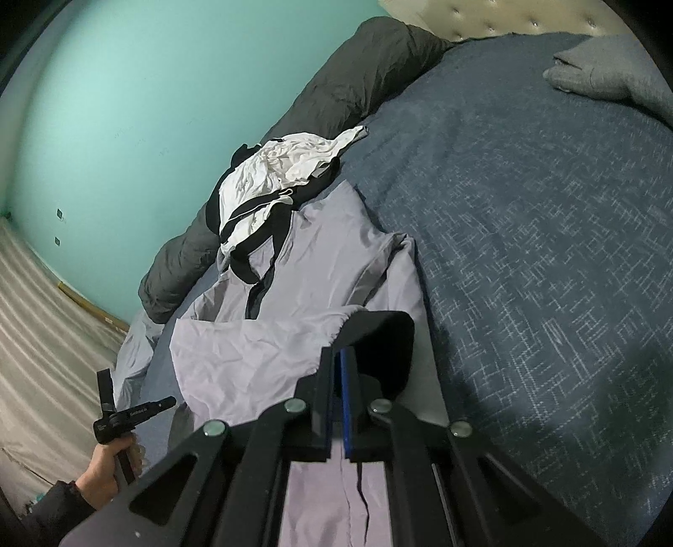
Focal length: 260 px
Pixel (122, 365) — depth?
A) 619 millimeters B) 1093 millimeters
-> B
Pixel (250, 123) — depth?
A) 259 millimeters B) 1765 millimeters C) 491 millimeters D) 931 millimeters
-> D
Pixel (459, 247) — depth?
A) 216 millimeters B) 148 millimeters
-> A
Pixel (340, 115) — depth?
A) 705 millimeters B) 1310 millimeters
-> A
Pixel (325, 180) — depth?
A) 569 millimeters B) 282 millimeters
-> A
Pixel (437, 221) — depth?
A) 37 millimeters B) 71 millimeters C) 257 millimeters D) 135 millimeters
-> C
